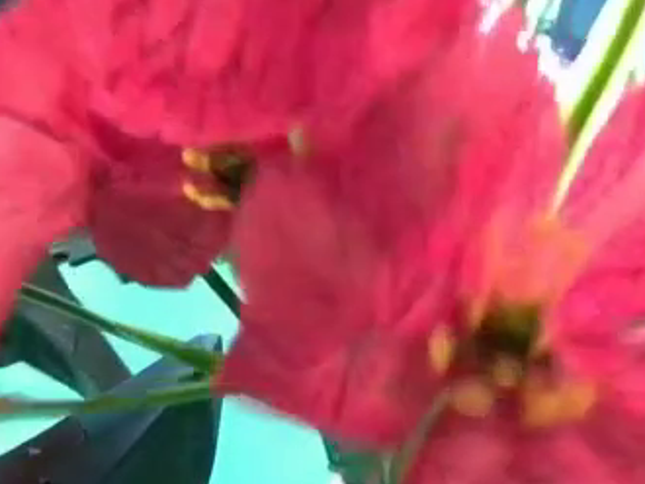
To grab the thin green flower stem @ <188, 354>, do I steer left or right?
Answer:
The thin green flower stem @ <188, 354>? left.
